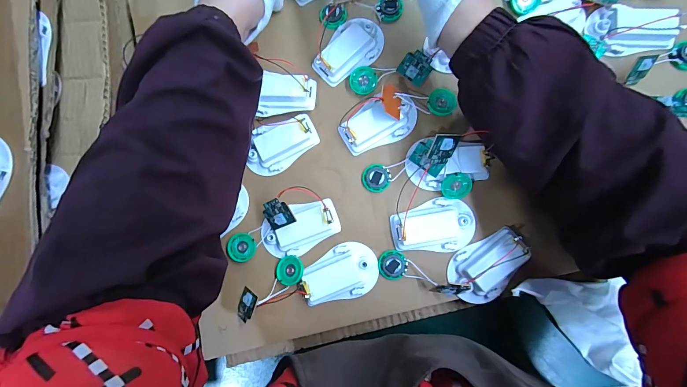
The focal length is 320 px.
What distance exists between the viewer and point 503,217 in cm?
31.6

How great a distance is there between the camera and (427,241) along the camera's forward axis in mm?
312

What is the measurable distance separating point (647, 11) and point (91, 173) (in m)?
0.48

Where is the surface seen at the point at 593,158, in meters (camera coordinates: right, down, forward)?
(0.167, -0.023, 0.213)

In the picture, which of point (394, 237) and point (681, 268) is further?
point (394, 237)

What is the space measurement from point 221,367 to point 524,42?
420 millimetres

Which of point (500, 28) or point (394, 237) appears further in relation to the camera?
point (394, 237)

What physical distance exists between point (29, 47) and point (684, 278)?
0.49 m

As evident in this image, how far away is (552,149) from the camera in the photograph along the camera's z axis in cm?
22.6

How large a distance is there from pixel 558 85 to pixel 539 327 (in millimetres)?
250

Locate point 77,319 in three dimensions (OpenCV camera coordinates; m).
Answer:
(-0.139, 0.066, 0.166)

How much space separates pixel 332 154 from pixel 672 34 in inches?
13.43

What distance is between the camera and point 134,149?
0.659 ft

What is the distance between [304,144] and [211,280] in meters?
0.16

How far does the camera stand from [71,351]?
0.16 meters

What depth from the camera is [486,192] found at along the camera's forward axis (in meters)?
0.32

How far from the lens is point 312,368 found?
0.813 feet

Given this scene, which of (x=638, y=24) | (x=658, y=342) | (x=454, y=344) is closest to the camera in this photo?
(x=658, y=342)

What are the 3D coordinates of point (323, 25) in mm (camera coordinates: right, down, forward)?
(-22, -183, 346)

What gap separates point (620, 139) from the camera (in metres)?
0.20

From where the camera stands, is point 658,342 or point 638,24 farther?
point 638,24

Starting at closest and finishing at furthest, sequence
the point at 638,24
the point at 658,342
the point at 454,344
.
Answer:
the point at 658,342
the point at 454,344
the point at 638,24

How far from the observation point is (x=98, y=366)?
0.514 ft
